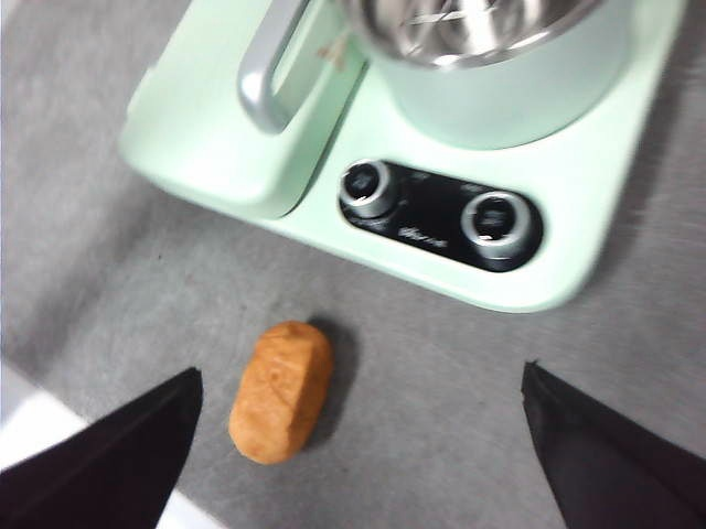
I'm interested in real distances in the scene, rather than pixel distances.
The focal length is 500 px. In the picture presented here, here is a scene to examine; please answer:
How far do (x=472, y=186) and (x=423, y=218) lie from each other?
3.5cm

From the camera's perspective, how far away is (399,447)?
0.324 m

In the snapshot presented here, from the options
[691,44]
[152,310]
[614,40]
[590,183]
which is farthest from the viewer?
[152,310]

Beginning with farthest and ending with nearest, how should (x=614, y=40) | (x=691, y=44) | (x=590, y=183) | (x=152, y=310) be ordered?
(x=152, y=310)
(x=691, y=44)
(x=590, y=183)
(x=614, y=40)

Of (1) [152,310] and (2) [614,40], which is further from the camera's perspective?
(1) [152,310]

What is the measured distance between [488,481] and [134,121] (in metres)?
0.362

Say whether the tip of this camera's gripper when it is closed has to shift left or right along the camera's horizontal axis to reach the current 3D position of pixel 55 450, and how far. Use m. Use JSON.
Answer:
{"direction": "left", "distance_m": 0.052}

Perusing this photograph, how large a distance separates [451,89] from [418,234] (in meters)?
0.087

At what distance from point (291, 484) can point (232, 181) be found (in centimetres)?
21.2

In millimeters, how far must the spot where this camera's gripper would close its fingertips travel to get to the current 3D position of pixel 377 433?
226

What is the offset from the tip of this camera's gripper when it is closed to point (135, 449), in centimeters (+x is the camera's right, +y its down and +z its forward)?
(-4.3, 0.5, -3.1)

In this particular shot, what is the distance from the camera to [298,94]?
0.326 meters

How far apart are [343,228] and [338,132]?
7.4 centimetres

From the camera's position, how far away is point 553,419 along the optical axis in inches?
4.11

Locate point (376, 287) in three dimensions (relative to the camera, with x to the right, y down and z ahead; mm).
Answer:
(11, 18, 366)

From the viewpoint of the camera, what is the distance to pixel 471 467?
305 mm

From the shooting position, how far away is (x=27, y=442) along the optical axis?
44.8cm

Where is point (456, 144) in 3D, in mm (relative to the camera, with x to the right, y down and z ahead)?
(59, -74, 311)

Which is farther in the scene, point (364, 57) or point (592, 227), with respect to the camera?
point (364, 57)

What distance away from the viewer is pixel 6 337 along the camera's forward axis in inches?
19.61

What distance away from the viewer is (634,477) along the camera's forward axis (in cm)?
7.9

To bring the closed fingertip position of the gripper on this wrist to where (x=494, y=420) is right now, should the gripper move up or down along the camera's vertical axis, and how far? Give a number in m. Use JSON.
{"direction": "down", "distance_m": 0.068}

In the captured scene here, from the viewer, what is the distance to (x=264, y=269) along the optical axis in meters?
0.408

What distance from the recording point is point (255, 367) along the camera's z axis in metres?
0.327

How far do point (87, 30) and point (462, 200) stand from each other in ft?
1.861

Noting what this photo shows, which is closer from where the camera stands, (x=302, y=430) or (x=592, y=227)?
(x=592, y=227)

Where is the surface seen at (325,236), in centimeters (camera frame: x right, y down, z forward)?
(-2.4, -1.8, 33.1)
